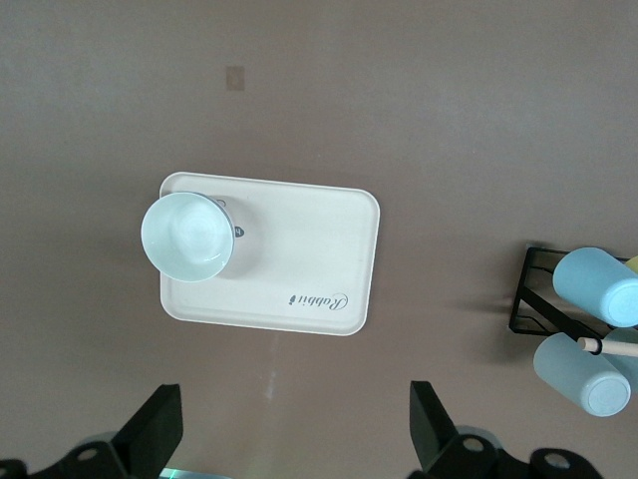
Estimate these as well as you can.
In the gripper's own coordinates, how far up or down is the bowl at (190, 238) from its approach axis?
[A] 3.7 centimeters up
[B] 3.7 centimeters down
A
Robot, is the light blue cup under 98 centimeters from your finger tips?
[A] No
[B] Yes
B
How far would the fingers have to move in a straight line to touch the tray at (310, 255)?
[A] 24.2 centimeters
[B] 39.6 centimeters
B
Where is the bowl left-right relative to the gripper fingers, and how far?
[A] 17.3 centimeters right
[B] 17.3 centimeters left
B
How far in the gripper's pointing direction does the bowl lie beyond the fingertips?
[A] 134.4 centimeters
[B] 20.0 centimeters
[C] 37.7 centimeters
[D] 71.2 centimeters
C
